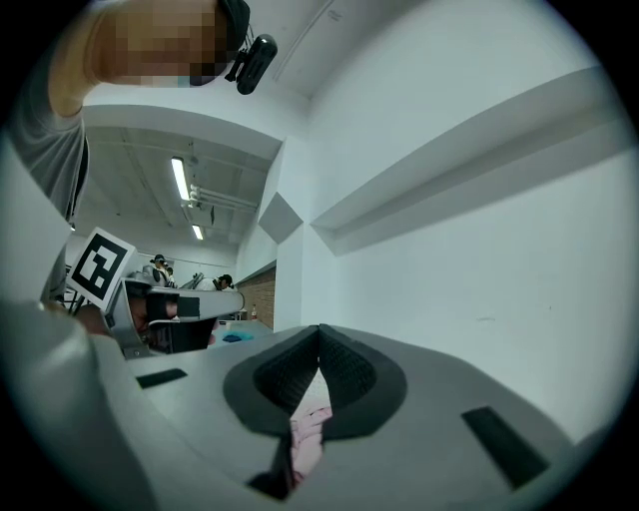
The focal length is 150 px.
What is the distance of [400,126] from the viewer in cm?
34.5

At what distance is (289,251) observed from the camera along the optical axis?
837 millimetres

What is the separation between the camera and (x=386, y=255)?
0.53 meters

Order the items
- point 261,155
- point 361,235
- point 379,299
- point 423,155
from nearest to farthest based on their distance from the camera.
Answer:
point 423,155 < point 379,299 < point 361,235 < point 261,155

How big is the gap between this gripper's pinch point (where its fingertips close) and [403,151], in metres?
0.48

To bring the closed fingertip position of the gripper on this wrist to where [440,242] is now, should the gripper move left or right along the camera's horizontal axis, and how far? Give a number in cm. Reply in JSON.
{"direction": "right", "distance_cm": 36.7}

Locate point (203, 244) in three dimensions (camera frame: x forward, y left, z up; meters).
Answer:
(4.528, 4.040, 0.341)

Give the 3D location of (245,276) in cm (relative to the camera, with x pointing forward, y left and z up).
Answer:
(266.3, 138.8, -43.6)

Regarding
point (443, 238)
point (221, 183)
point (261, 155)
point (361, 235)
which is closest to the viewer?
point (443, 238)

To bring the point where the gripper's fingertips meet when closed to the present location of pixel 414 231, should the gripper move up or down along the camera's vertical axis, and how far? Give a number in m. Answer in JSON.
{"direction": "up", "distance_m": 0.129}

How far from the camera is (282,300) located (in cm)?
80.7

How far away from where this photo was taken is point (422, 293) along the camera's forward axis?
400 mm

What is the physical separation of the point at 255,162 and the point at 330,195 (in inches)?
85.75

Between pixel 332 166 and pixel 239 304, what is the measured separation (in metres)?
0.68

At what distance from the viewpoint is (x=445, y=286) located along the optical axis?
34.7 cm

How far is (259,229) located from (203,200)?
1532 millimetres

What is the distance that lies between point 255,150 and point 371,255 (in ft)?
3.59

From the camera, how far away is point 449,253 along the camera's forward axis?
0.35 metres

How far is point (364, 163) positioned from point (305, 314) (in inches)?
24.81

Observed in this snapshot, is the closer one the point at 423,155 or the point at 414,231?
the point at 423,155

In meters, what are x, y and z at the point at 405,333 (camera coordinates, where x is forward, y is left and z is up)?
(0.416, -0.280, -0.259)

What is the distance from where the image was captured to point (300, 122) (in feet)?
3.47

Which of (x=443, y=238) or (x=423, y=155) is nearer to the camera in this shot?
(x=423, y=155)

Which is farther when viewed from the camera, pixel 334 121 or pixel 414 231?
pixel 334 121

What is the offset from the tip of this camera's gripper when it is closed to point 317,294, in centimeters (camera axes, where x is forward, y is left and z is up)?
(56.3, 0.2, -13.3)

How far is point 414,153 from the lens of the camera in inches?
12.64

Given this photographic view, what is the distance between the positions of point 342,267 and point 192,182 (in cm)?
344.3
